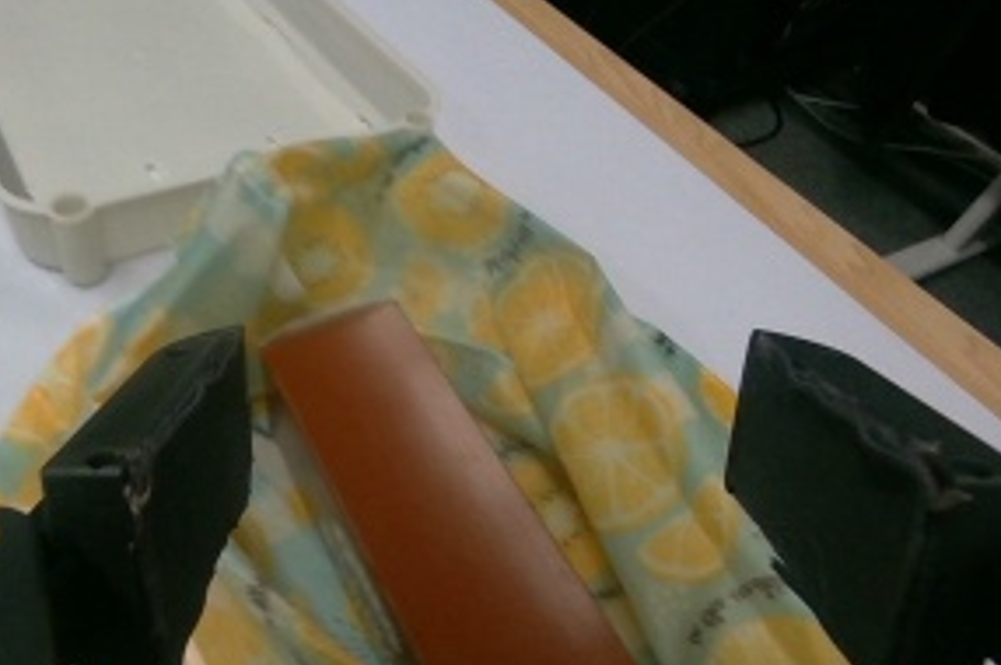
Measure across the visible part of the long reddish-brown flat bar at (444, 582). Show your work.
Real size ≈ 4.7 cm
Edges: (394, 617), (536, 520)
Apparent size = √((536 − 394)² + (617 − 520)²) = 172 px
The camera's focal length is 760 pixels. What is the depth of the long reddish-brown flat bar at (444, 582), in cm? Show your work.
Distance = focal length × real size ÷ apparent size = 760 × 4.7 ÷ 172 = 20.8 cm
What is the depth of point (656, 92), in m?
0.542
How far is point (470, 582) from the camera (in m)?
0.195
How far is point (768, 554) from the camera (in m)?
0.189
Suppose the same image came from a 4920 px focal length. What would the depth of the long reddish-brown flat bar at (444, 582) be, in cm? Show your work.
Distance = focal length × real size ÷ apparent size = 4920 × 4.7 ÷ 172 = 134.4 cm
